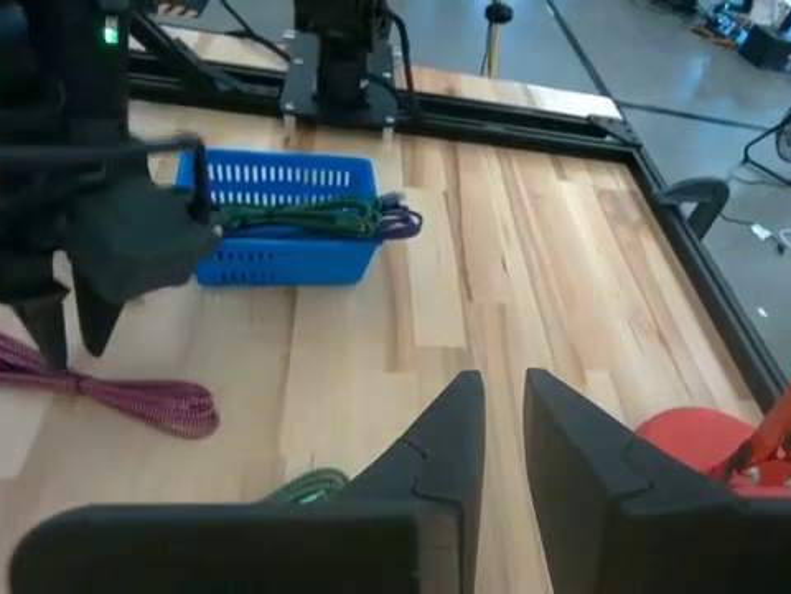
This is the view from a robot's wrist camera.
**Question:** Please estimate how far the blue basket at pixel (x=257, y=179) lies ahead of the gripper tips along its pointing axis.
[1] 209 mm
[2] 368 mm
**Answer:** [2]

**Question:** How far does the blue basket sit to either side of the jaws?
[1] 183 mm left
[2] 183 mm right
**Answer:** [1]

